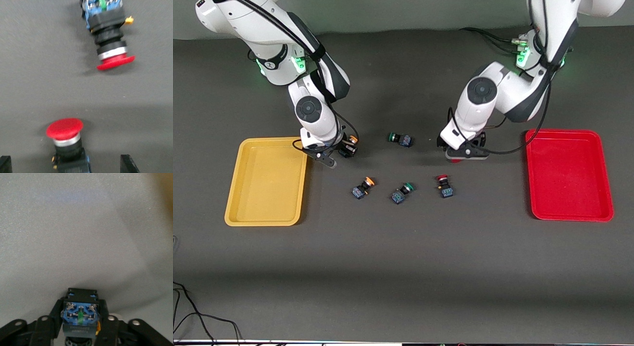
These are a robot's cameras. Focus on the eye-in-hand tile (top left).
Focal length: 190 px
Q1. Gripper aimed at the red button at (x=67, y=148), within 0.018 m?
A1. Yes

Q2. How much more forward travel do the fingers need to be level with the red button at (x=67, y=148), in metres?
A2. 0.026 m

